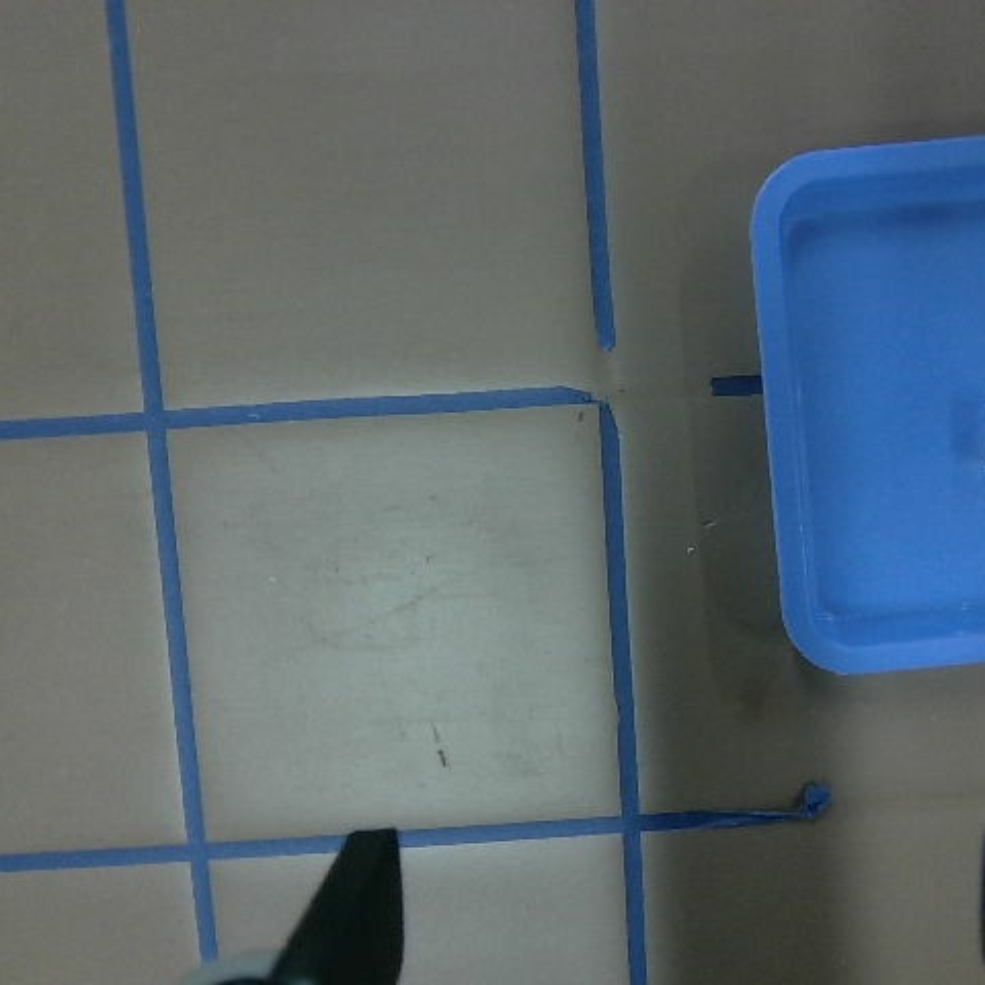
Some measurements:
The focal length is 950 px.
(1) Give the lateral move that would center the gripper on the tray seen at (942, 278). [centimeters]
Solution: right 15.8 centimeters
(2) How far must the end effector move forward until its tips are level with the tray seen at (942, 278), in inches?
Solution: 14.3 inches
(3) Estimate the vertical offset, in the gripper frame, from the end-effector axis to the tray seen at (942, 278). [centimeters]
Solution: up 13.7 centimeters
